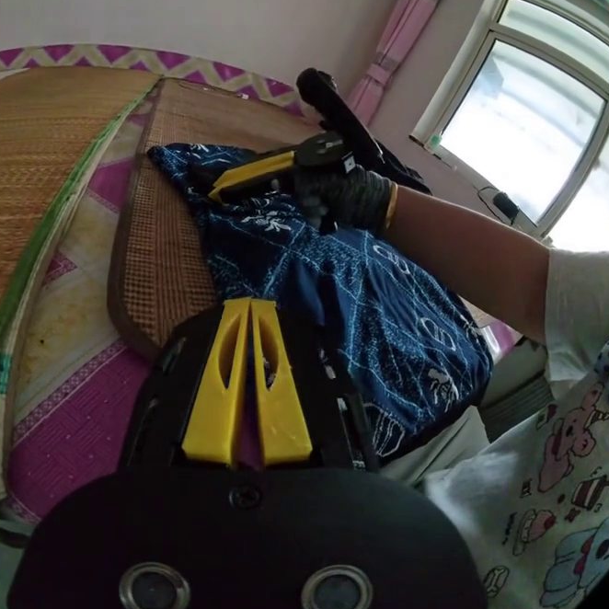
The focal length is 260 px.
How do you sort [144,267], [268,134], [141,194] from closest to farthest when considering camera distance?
[144,267] → [141,194] → [268,134]

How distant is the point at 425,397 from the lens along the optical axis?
417mm

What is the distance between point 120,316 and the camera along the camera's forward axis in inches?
9.06

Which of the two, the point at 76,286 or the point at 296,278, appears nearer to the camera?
the point at 76,286

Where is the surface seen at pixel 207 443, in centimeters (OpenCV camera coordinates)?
(-2.5, 3.8, 6.0)

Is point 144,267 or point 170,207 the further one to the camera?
point 170,207

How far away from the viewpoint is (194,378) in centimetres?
7.6

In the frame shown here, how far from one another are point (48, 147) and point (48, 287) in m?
0.40

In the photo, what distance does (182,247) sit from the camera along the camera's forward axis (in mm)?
358

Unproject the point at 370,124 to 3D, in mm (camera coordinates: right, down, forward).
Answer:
(752, -1814, 2278)

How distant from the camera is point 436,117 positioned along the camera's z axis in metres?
1.90

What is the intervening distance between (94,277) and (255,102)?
222.5 cm

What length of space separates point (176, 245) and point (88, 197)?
0.21 m

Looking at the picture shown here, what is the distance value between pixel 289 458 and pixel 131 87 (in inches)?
63.40

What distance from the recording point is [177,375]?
75 mm

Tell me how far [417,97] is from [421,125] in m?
0.28

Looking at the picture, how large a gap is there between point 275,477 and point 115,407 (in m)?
0.23

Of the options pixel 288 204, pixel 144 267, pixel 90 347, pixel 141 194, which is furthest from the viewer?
pixel 288 204

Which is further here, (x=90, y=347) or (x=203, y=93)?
(x=203, y=93)

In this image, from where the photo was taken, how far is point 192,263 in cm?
34.9

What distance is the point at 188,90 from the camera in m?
1.23

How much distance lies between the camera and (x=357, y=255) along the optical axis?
56.0 centimetres

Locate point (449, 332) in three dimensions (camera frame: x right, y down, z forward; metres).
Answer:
(0.360, 0.068, 0.596)
